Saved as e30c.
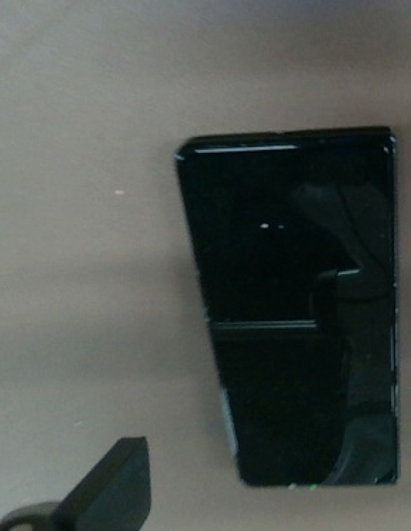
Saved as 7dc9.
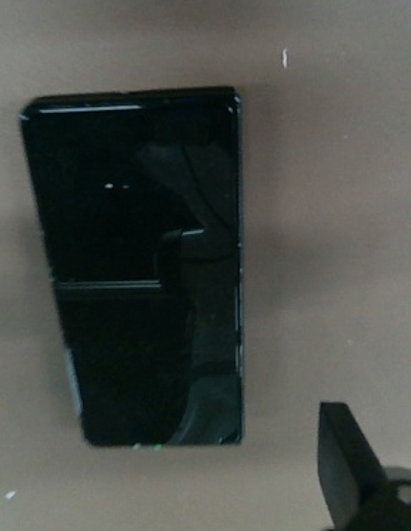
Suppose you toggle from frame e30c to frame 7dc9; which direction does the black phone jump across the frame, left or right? left
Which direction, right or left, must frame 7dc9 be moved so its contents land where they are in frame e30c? right
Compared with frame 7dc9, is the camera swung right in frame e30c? no
